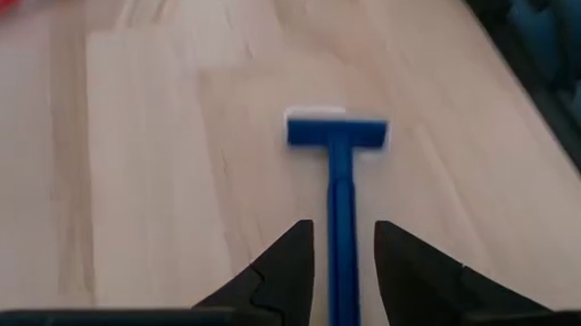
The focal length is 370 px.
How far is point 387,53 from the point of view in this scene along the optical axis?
178mm

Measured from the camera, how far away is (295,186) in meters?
0.14

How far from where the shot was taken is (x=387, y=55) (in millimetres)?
177

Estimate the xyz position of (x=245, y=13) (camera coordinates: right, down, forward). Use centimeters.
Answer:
(-2.2, -7.5, 18.9)

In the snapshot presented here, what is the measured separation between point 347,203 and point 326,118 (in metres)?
0.04

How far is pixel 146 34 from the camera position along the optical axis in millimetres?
180

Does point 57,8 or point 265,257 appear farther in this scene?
point 57,8

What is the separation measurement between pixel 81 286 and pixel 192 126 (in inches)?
2.79

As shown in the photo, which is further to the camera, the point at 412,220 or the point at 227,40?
the point at 227,40

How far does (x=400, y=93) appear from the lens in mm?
167

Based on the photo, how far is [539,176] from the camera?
0.485 feet

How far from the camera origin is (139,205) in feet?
0.46

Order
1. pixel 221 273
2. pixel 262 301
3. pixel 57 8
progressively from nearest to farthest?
pixel 262 301, pixel 221 273, pixel 57 8

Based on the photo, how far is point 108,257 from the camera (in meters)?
0.13

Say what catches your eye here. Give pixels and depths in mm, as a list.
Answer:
- blue razor [338, 161]: 137 mm

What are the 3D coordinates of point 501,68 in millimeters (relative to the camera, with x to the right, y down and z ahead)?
(104, -46, 176)

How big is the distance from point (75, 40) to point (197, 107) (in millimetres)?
70
